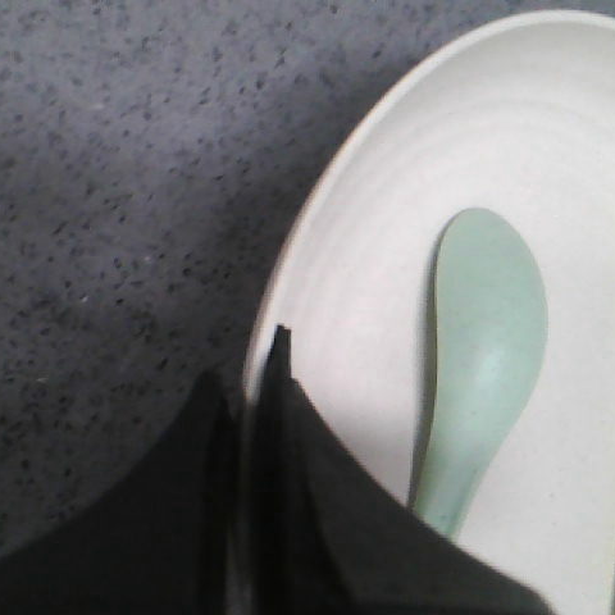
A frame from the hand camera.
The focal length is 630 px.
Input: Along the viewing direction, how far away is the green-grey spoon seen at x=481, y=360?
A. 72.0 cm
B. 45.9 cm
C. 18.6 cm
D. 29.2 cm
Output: C
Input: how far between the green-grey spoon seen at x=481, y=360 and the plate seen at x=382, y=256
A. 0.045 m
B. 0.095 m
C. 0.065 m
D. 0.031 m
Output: A
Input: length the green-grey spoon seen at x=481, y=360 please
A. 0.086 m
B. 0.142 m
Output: A
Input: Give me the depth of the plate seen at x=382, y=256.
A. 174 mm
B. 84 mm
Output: A
